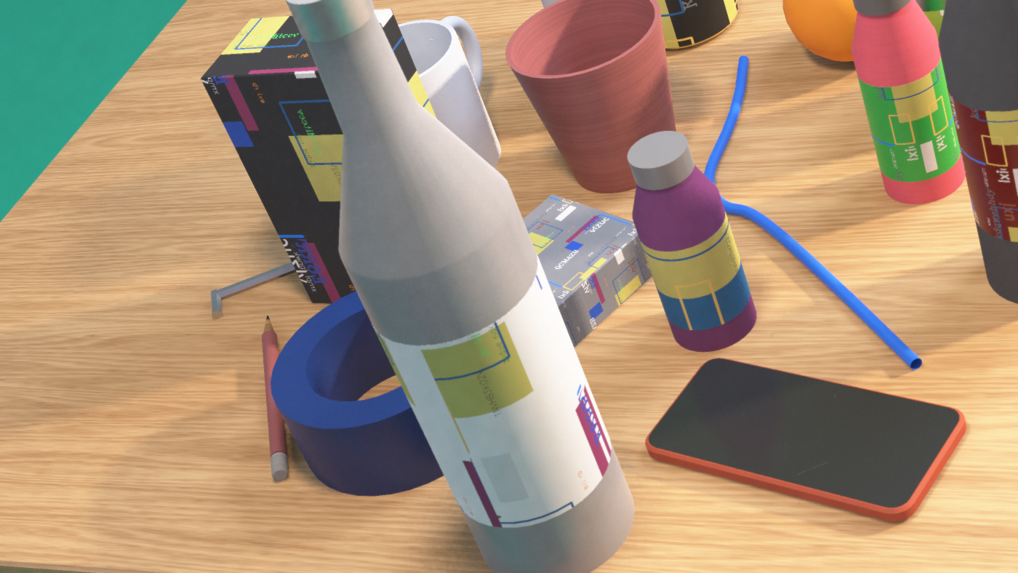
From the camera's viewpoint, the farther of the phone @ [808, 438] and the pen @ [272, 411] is the pen.
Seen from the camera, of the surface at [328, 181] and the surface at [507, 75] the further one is the surface at [507, 75].
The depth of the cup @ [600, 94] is 998mm.
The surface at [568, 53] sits 1071mm from the camera.
